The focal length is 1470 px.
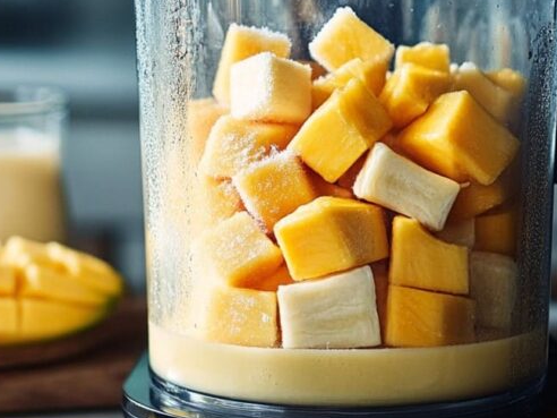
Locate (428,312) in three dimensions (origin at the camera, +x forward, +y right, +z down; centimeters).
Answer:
(69, 7, 5)

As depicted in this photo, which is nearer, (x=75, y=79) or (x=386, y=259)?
(x=386, y=259)

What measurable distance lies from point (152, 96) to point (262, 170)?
0.33 ft

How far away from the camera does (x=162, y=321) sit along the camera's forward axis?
75cm

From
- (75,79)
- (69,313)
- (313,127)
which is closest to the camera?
(313,127)

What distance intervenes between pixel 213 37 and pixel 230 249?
11cm

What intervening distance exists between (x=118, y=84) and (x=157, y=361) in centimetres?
165

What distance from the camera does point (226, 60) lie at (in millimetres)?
717

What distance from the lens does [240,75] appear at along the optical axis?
0.70 m

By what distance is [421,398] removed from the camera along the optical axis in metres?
0.70

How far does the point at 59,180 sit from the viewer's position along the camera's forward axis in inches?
46.6

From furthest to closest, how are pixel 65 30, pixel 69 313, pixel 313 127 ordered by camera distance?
pixel 65 30 → pixel 69 313 → pixel 313 127

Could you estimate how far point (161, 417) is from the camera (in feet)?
2.37

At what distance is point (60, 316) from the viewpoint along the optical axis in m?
0.89

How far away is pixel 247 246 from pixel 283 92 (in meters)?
0.07

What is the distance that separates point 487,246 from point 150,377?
0.64 ft

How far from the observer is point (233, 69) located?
71 centimetres

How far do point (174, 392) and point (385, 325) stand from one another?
0.12 m

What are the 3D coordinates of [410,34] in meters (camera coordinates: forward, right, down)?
(0.74, 0.07, -0.09)

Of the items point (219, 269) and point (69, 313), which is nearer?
point (219, 269)

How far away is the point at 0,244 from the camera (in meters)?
1.04

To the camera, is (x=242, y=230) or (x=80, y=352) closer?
(x=242, y=230)

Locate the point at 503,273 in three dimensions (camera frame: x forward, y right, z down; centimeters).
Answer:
(71, 11, 3)
